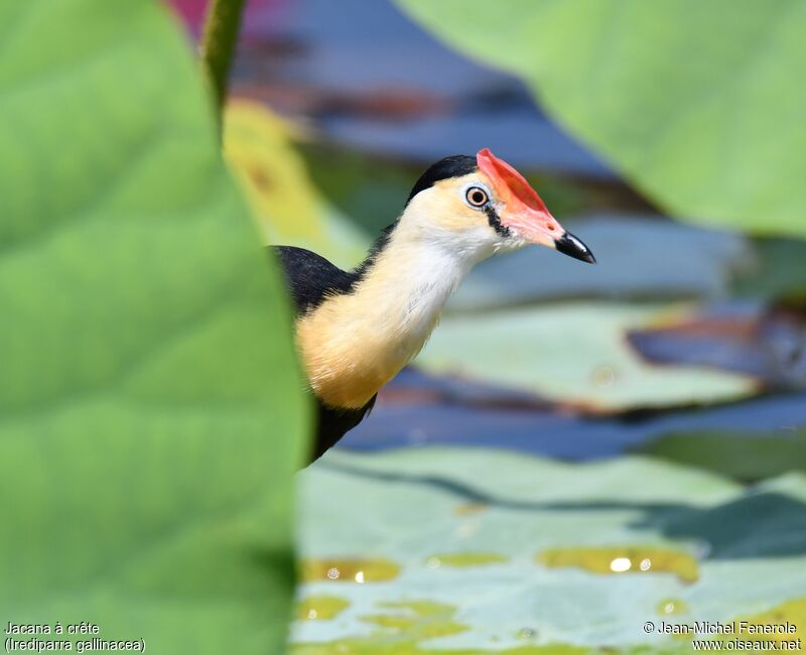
the pale green lily pad at (572,357) camera depth:
619 mm
nearest pick (the point at (341,249), the point at (654,126)):
The point at (654,126)
camera depth of the point at (688,267):
696 mm
